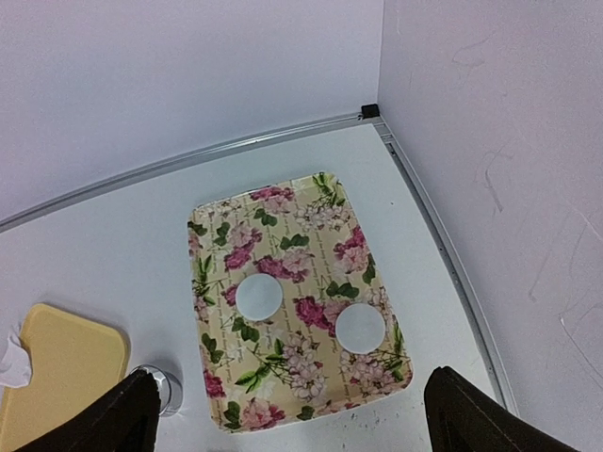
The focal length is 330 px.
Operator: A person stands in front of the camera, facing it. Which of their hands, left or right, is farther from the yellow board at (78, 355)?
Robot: Left.
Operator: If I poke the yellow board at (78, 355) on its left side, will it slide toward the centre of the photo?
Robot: Yes.
